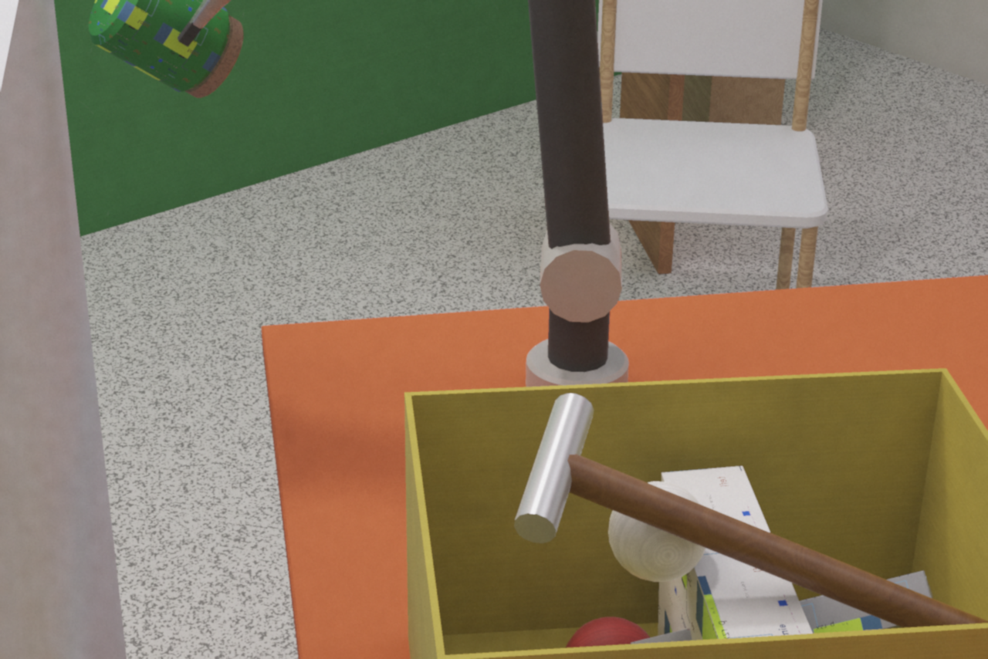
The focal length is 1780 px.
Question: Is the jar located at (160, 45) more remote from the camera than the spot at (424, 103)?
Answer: Nope

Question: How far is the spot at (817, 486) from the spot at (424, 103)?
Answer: Looks like 3.36m.

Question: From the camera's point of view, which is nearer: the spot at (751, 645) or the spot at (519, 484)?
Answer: Looks like the spot at (751, 645).

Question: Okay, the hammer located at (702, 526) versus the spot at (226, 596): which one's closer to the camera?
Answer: Looks like the hammer located at (702, 526).

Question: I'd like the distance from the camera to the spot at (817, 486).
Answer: Approximately 1.35m.

